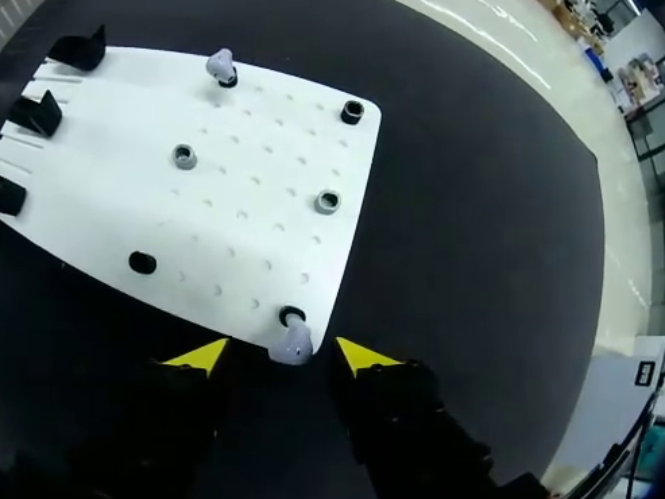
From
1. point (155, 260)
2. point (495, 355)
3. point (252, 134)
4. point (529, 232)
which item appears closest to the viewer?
point (155, 260)

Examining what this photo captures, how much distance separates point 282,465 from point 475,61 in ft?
1.239

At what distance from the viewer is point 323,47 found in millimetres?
175

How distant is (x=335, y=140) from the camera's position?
0.159 meters

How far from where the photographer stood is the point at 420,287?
0.166 m

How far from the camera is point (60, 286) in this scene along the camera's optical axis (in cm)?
11.1

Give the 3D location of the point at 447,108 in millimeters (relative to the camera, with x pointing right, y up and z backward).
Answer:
(95, 109, -194)

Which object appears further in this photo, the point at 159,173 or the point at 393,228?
the point at 393,228

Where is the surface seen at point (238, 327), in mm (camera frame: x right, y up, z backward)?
(-47, -40, -135)

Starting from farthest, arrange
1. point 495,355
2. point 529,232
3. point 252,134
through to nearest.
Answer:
point 529,232 → point 495,355 → point 252,134

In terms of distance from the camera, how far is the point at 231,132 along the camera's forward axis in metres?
0.145

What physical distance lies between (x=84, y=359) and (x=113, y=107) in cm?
16.2

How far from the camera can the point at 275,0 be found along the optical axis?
0.174m

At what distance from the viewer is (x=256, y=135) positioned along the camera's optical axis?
0.148 metres

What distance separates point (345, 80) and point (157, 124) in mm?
129

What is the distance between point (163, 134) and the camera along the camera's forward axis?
135mm

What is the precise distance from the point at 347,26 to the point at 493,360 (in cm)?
28.6

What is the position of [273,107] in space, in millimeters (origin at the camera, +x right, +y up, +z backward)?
(-33, 85, -153)

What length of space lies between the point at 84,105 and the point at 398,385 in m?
0.241

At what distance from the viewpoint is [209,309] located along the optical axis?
0.132m

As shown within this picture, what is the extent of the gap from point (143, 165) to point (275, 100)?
0.088 meters

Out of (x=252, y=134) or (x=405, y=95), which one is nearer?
(x=252, y=134)
